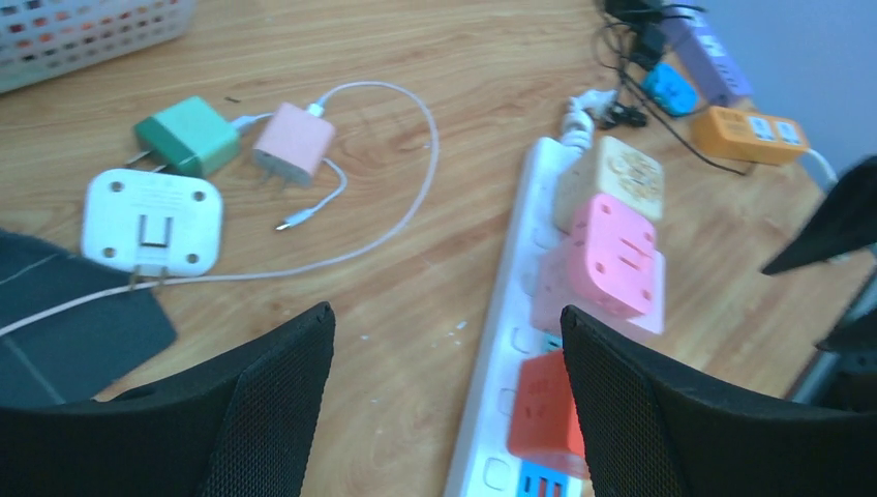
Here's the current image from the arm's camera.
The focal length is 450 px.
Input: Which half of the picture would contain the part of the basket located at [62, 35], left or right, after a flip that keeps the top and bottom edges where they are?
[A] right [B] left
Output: A
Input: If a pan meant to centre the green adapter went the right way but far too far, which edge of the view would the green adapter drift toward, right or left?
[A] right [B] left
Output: A
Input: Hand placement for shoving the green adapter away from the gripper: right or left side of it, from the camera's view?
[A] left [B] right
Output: B
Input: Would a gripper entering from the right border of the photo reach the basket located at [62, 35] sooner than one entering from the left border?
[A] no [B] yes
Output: A
